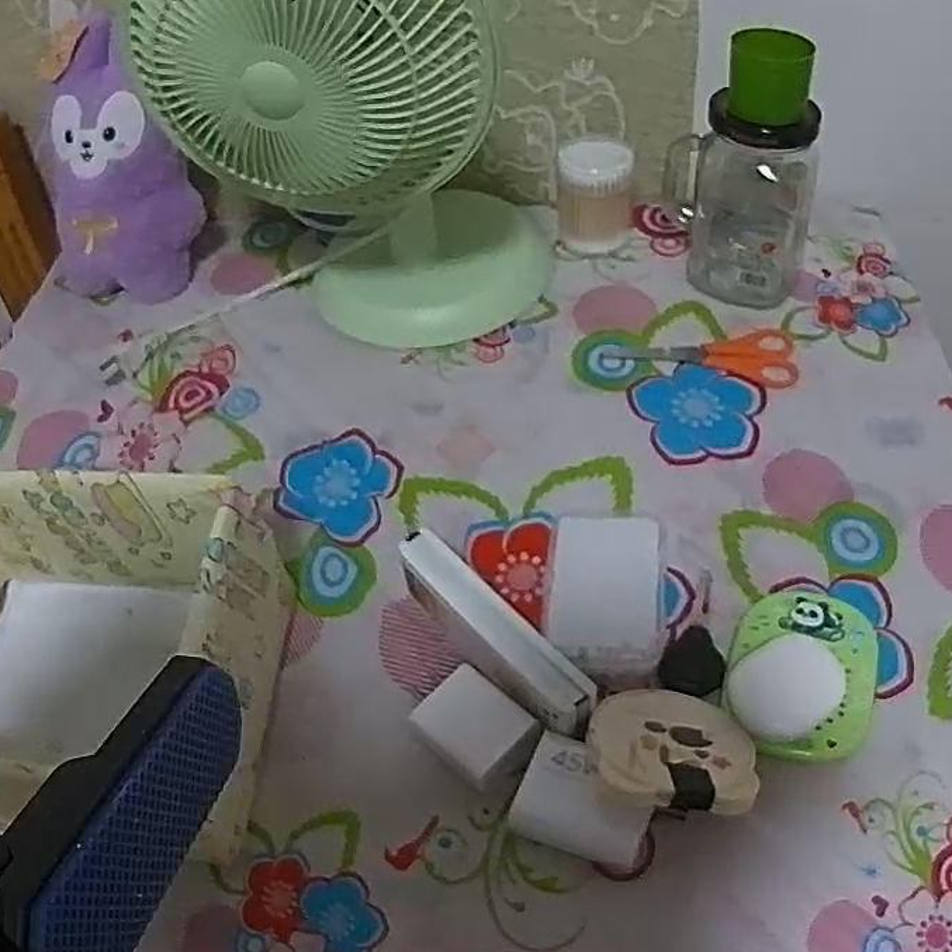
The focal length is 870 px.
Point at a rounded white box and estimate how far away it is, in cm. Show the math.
Pixel: (603, 582)
Endpoints: (545, 600), (662, 602)
Size in the image = √((662 - 545)² + (602 - 600)²) = 117 px
True size ≈ 5.5 cm
Depth = focal length · true size / size in the image = 870 · 5.5 / 117 = 40.9 cm
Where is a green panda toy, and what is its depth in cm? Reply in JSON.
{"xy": [800, 674], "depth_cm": 37.7}
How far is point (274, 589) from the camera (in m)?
0.399
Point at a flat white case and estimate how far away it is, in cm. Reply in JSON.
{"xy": [492, 632], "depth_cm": 37.7}
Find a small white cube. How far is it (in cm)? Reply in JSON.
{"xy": [477, 723], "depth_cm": 36.5}
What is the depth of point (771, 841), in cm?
34.7
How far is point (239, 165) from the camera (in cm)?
44.1
